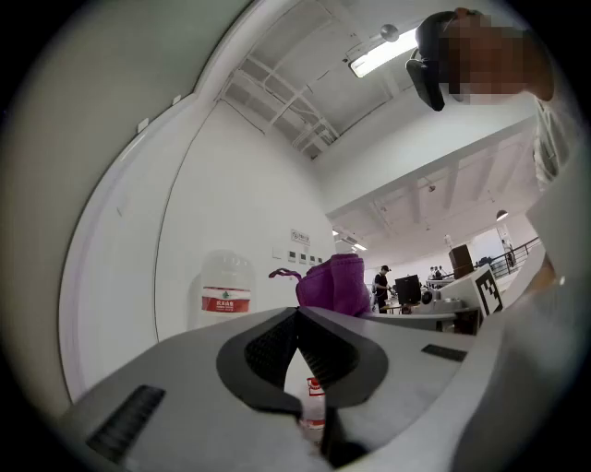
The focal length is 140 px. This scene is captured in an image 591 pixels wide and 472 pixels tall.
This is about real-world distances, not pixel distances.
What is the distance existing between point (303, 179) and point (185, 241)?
5.179 feet

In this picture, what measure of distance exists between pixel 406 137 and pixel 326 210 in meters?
1.43

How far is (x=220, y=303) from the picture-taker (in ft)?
1.57

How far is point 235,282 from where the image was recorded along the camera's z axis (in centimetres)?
53.7

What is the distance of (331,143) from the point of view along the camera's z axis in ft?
6.77

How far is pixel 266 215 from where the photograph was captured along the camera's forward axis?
1133 mm

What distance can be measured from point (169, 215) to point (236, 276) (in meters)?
0.53

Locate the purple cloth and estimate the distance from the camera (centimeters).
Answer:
(337,286), 12.2 centimeters

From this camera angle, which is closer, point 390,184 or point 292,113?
point 390,184

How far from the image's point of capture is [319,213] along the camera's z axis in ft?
5.88

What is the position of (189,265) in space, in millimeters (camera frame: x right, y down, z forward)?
(-562, 158, 623)

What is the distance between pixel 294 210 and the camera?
1.42 m

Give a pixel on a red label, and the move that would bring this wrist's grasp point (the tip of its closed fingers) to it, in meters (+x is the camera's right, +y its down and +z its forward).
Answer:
(224, 290), offset (-0.295, 0.168, 0.395)

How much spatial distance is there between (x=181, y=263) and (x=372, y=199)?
1.96 metres

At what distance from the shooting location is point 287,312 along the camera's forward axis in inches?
3.81

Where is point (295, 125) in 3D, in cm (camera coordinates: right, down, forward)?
(-0.4, -163.2, 173.6)

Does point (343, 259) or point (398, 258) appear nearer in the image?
point (343, 259)

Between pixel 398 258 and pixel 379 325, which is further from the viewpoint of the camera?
pixel 398 258

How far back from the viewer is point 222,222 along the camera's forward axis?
83.7 centimetres
